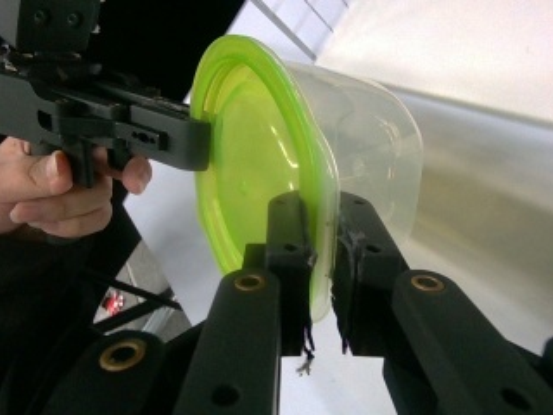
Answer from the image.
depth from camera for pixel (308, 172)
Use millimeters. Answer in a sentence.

In this image, the depth of pixel (308, 172) is roughly 97 mm.

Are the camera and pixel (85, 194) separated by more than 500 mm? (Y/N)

N

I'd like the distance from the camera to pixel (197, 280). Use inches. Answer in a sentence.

Pixel (197, 280) lies at roughly 14 in from the camera.

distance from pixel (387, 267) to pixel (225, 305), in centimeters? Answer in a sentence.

The real-world distance between pixel (387, 267) and pixel (225, 305) is approximately 3 cm.

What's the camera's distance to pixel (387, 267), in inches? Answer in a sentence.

The distance between the lens and pixel (387, 267) is 3 in.

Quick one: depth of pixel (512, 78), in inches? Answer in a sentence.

Looking through the camera, pixel (512, 78) is about 8 in away.

